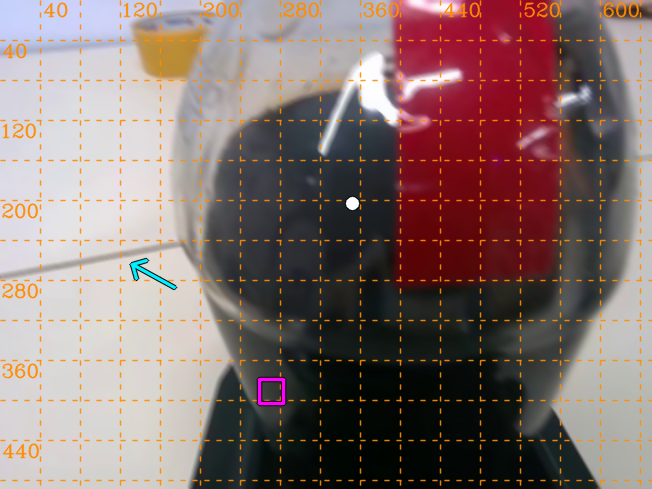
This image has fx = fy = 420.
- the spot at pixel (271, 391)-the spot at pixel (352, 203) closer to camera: spot at pixel (271, 391)
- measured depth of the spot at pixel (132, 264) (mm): 194
